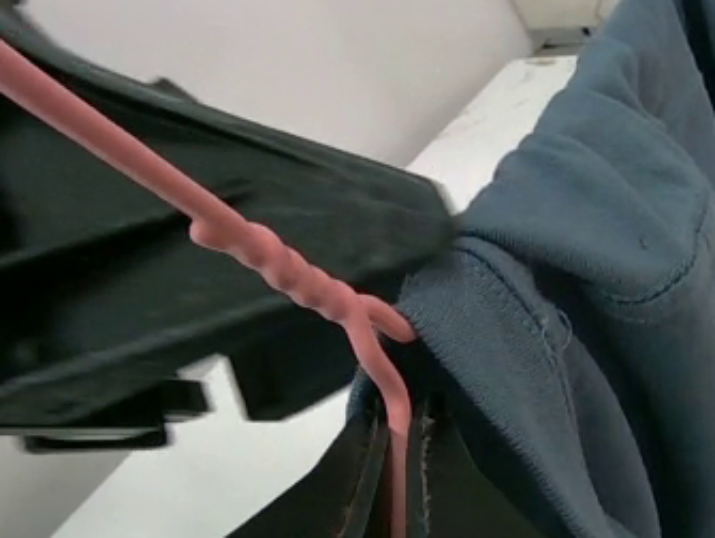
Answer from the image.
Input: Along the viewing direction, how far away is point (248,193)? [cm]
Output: Roughly 14.7 centimeters.
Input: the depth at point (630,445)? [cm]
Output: Roughly 16.8 centimeters.
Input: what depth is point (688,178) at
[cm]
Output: Roughly 18.1 centimeters.
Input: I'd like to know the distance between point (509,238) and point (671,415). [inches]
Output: Roughly 2.4 inches.
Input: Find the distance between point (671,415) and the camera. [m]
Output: Roughly 0.175 meters.
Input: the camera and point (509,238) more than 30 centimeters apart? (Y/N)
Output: N.
